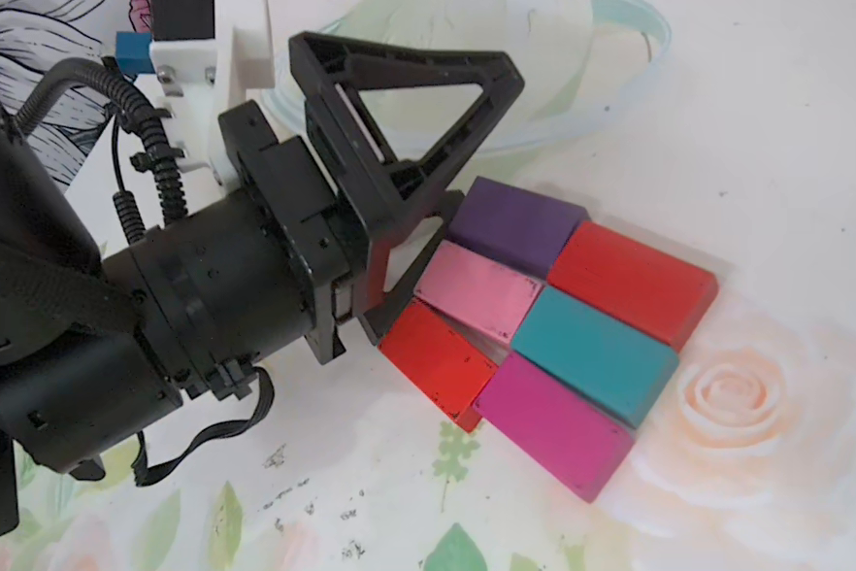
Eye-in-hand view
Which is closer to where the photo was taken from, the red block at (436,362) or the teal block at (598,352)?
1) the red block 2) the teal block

2) the teal block

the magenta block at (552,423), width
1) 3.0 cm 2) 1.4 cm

1) 3.0 cm

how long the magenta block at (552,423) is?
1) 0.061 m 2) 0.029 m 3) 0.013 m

1) 0.061 m

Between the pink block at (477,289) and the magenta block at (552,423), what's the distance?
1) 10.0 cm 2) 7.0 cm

2) 7.0 cm

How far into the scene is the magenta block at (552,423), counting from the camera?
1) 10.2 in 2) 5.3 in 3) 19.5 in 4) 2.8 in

1) 10.2 in

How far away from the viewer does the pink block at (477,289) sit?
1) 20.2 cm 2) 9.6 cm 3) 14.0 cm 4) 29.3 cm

4) 29.3 cm

